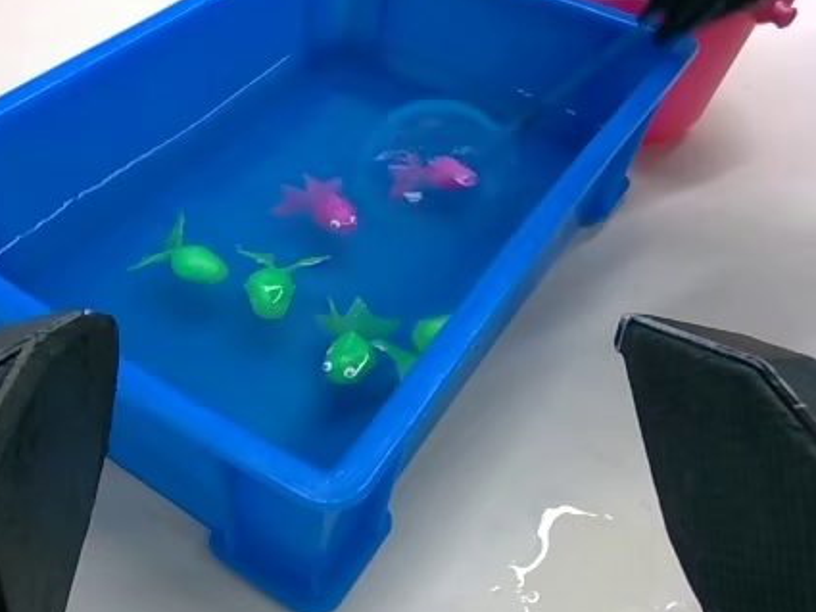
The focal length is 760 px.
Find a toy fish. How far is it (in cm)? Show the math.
Pixel: (323, 202)
Endpoints: (283, 190), (353, 210)
Span in the image = √((353 - 283)² + (210 - 190)²) = 73 px
Physical span ≈ 3.4 cm
Distance from the camera = focal length × physical span / span in the image = 760 × 3.4 / 73 = 35.4 cm
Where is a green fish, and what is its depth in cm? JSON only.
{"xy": [269, 288], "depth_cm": 28.5}
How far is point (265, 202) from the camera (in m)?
0.338
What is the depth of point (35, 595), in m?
0.069
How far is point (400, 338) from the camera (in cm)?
29.2
